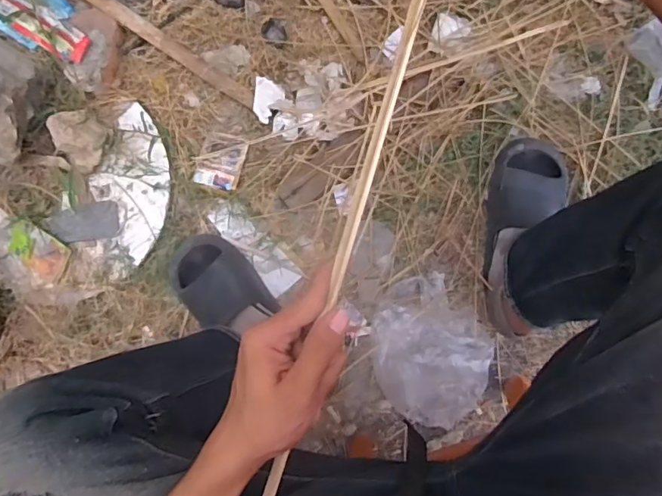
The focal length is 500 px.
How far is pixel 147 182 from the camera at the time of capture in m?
0.85

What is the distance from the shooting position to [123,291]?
84.6cm

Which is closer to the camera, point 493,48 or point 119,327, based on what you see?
point 493,48

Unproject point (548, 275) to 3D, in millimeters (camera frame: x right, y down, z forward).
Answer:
(280, 34, 629)

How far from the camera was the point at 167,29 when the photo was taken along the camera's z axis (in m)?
0.84

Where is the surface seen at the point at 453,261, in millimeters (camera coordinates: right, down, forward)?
(205, 22, 829)

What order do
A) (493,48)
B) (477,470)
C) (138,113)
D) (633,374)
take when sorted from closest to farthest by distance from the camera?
1. (633,374)
2. (477,470)
3. (493,48)
4. (138,113)

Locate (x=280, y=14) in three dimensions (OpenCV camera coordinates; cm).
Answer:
(-8.3, -39.2, 83.3)

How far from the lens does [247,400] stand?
35.4cm

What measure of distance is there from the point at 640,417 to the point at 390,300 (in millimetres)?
443

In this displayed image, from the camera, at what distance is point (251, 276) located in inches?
32.29

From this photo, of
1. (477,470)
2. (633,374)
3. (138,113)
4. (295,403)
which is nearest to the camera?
(295,403)

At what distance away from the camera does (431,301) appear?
81.6cm

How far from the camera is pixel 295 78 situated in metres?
0.84

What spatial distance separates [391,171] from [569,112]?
304 millimetres

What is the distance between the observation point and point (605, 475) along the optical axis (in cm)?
42.7

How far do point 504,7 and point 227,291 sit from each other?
639 millimetres

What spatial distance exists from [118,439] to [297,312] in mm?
182

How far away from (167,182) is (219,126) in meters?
0.13

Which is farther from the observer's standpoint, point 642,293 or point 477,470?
point 477,470

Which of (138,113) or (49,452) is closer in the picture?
(49,452)

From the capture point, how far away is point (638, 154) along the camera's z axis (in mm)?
786

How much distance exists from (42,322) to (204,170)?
1.190 ft
